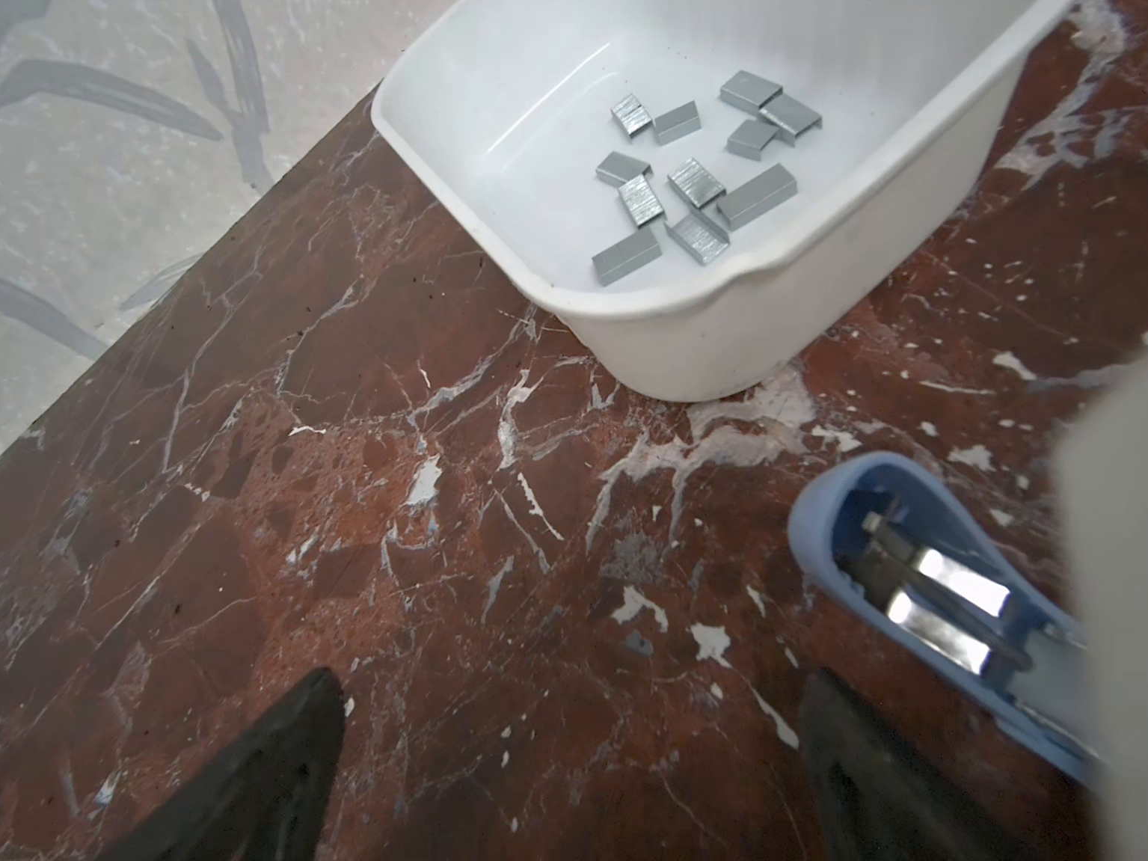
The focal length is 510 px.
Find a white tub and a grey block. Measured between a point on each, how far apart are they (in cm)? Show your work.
White tub: pixel (898, 46), depth ≈ 17.4 cm
Grey block: pixel (634, 251), depth ≈ 20.5 cm
Gap across the image ≈ 10.4 cm
Depth gap = 20.5 - 17.4 = 3.1 cm
Total distance = √(gap across the image² + depth gap²) = √(10.4² + 3.1²) = 10.9 cm
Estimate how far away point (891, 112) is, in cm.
18.3
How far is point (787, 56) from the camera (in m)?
0.215
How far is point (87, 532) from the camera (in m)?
0.305
